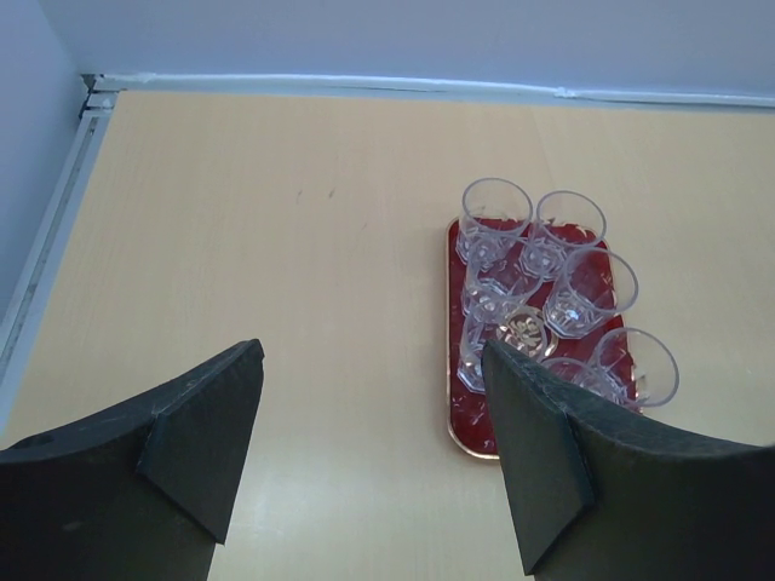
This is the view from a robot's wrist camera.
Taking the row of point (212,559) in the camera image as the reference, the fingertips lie above it.
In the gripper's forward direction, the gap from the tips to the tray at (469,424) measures 79 mm.
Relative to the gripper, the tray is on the right.
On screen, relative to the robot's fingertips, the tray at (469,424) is lower.
